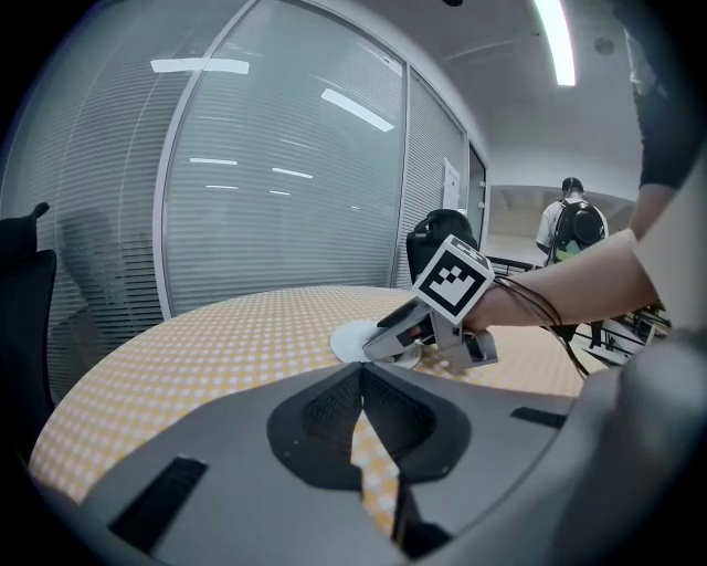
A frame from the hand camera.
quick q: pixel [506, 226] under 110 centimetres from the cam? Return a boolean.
false

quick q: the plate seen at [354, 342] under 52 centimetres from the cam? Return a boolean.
true

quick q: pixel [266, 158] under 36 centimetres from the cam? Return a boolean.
false

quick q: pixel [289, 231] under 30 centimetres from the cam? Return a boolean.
false

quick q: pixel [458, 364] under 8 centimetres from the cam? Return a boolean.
false

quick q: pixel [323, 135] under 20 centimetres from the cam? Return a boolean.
false

